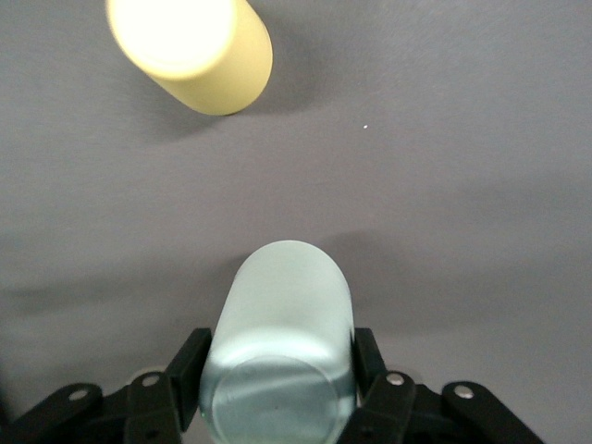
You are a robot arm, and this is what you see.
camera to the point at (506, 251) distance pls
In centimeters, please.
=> 26.9
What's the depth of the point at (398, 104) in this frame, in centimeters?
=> 24.6
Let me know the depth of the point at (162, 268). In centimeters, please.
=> 26.7
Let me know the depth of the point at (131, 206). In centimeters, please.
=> 25.7
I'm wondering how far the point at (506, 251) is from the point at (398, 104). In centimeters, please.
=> 13.8
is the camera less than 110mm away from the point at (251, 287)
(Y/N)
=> N
